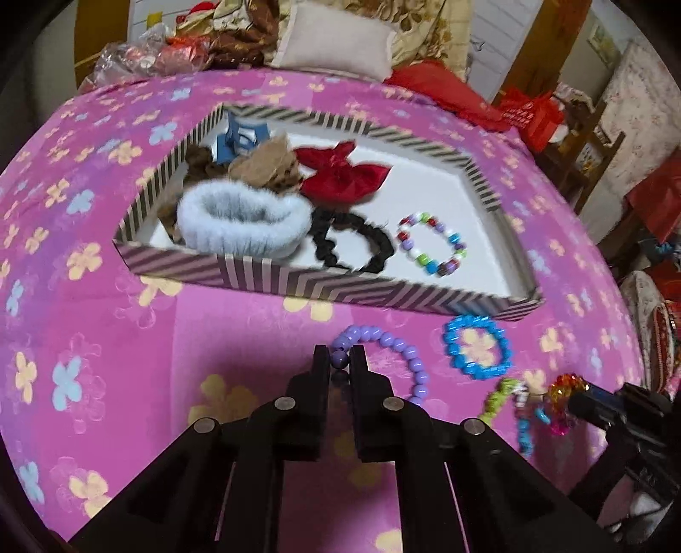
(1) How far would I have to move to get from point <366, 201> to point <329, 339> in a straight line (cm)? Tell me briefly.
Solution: The direct distance between point <366, 201> and point <329, 339> works out to 13.8 centimetres.
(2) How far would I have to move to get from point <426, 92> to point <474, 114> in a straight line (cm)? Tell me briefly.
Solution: The direct distance between point <426, 92> and point <474, 114> works out to 15.4 centimetres.
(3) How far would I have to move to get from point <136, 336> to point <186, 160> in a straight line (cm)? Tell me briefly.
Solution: The direct distance between point <136, 336> and point <186, 160> works out to 14.9 centimetres.
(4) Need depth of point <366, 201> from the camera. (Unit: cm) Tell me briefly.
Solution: The depth of point <366, 201> is 23.4 centimetres.
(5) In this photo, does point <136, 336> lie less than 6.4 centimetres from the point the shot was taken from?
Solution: No
